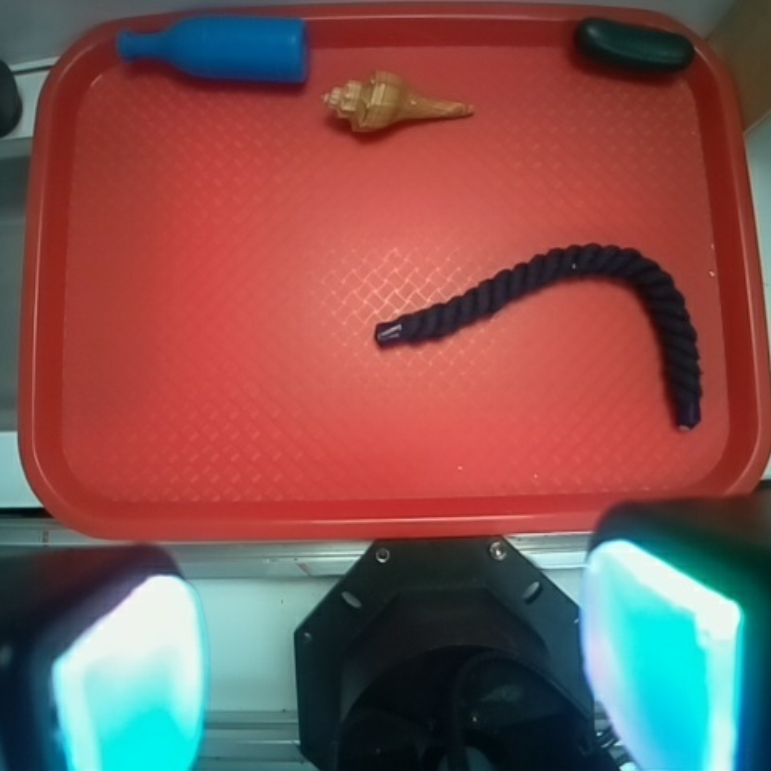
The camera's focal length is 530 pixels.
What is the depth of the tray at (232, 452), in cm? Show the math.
True size ≈ 42.7 cm
Edge pixels: (25, 279), (758, 261)
Size in pixels = √((758 - 25)² + (279 - 261)²) = 733 px
Depth = focal length · true size / size in pixels = 530 · 42.7 / 733 = 30.9 cm
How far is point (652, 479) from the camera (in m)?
0.303
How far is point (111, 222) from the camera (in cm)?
30.9
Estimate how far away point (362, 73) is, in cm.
32.0
